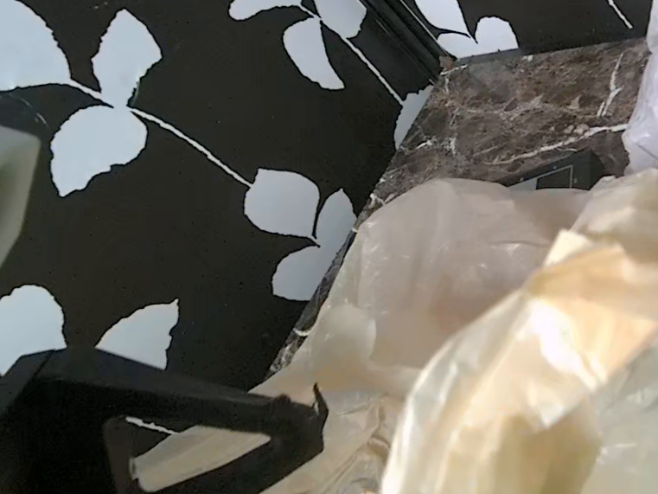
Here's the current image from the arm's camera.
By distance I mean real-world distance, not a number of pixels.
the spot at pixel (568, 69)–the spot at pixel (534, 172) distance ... 6 in
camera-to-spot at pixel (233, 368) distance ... 28 in
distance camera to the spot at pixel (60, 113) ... 24 in
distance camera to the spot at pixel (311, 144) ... 28 in
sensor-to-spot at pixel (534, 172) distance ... 18 in
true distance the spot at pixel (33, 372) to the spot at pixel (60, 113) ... 19 in
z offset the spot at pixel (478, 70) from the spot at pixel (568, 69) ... 5 in
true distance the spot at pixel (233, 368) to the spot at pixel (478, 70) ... 16 in
